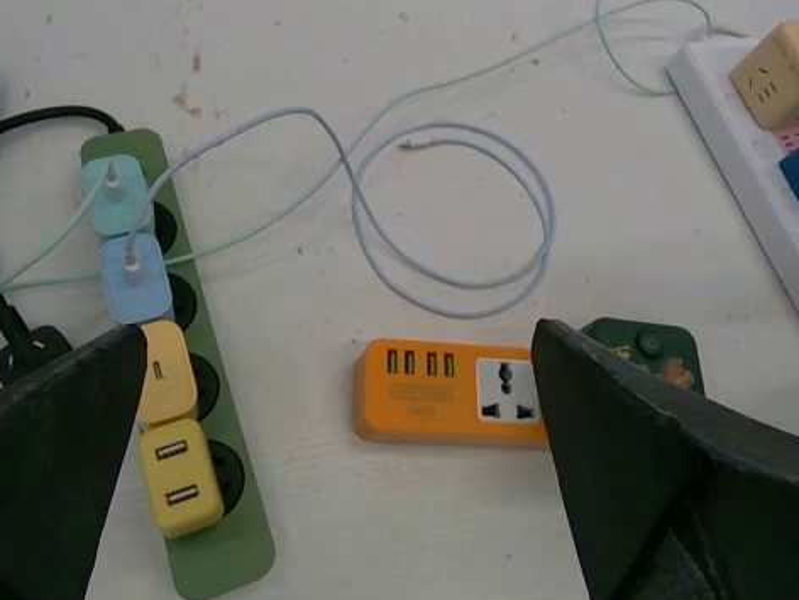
Q1. If the robot shifts sideways to the camera's right, does it go away from or toward the plug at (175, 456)?
A1. away from

Q2. If the gripper's lateral error is its position minus the plug's, with leftward positive in the camera view, is that error positive or negative?
A2. negative

